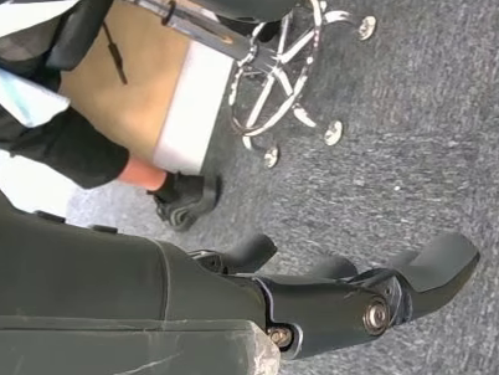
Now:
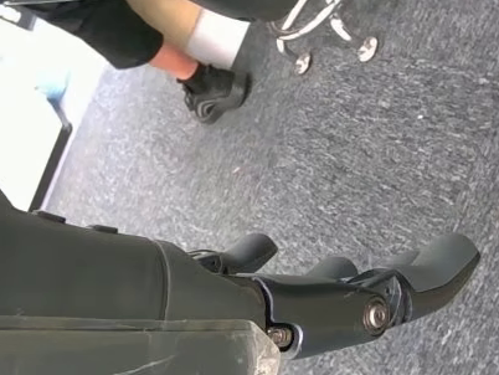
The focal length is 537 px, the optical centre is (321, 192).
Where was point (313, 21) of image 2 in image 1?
[276, 115]
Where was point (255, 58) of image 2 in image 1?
[222, 160]
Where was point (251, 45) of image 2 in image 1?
[217, 147]
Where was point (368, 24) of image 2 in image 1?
[329, 109]
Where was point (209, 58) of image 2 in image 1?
[176, 167]
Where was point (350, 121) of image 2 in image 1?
[328, 204]
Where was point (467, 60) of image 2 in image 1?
[432, 126]
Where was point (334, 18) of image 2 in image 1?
[296, 107]
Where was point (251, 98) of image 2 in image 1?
[224, 199]
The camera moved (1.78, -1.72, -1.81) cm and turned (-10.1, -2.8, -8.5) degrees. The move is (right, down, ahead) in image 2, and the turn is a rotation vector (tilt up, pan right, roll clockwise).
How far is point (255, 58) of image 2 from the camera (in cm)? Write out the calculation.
Same point in image 1: (222, 160)
Lens distortion: small
With the camera's turn undone = (222, 160) rotated by (10.1, 2.8, 8.5) degrees = (259, 51)
Parallax in y = 51 - 58 = -7 px, too small to triangulate
Estimated depth: about 160.8 cm
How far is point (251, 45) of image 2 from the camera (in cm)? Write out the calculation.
Same point in image 1: (217, 147)
Lens distortion: small
With the camera's turn undone = (217, 147) rotated by (10.1, 2.8, 8.5) degrees = (256, 37)
Parallax in y = 37 - 45 = -8 px, too small to triangulate
Estimated depth: about 165.7 cm
